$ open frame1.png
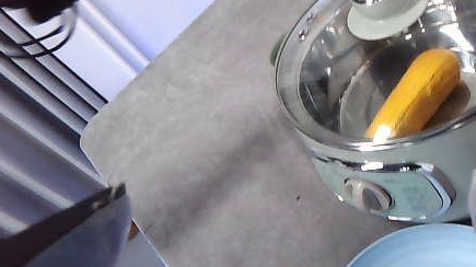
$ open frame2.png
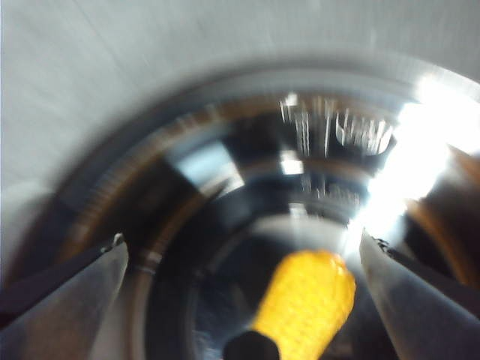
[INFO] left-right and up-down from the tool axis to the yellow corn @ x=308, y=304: right: 0.03 m / down: 0.04 m
